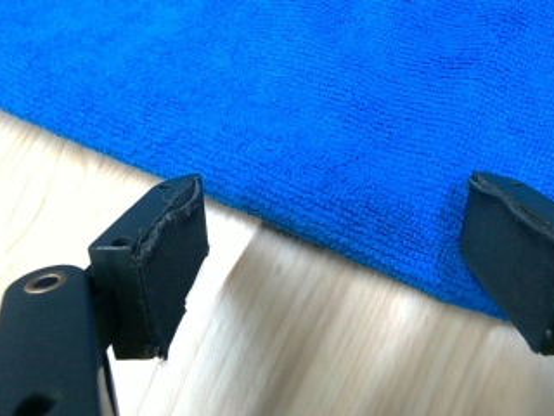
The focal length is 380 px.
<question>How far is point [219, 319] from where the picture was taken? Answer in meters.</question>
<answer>0.109</answer>
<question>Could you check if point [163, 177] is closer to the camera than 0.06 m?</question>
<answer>no</answer>
